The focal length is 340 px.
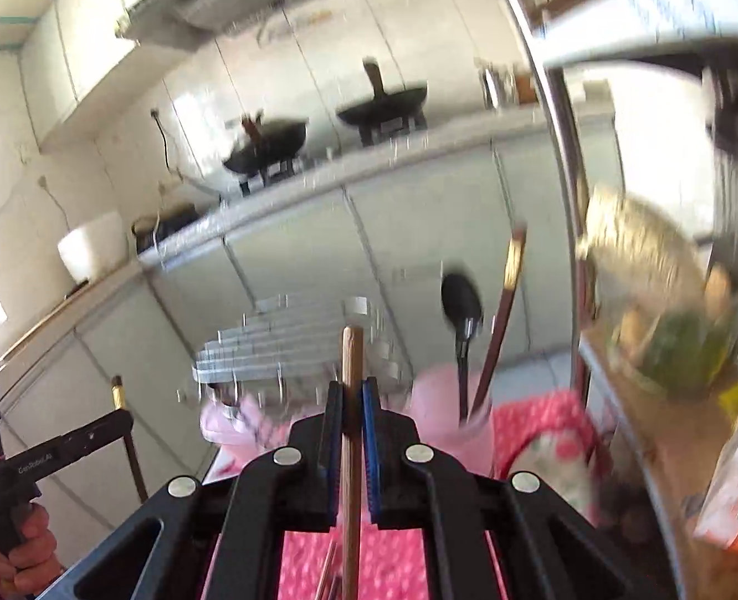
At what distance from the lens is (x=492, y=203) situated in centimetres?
80.1

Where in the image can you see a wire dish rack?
(290, 349)

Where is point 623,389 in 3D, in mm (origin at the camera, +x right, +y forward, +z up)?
(291, 299, -99)

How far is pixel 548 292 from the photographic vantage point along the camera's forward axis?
0.90 metres

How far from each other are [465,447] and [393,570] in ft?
0.55

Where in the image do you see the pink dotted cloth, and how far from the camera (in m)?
(400, 582), 0.240 m

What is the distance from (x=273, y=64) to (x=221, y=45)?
28.0cm

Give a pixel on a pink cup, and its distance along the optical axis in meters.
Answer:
(453, 421), 0.212 meters

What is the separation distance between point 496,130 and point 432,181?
20.9cm

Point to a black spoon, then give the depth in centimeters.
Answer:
[461, 316], 23.0 centimeters

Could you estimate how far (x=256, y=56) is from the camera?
1099 millimetres

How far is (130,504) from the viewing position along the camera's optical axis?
0.67 metres

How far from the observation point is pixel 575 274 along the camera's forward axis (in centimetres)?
40.1

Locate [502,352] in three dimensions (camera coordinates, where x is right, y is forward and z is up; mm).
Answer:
(427, 1027, -166)

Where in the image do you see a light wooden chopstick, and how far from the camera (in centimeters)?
(352, 360), 11.7 centimeters

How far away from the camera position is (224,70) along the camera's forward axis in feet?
3.70

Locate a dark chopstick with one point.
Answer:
[503, 316]

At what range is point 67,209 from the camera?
1099mm

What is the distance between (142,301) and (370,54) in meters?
1.25

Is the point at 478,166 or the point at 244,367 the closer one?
the point at 244,367

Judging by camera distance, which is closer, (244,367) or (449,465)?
(449,465)

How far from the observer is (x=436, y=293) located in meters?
0.94

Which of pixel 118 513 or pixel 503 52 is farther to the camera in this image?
pixel 503 52
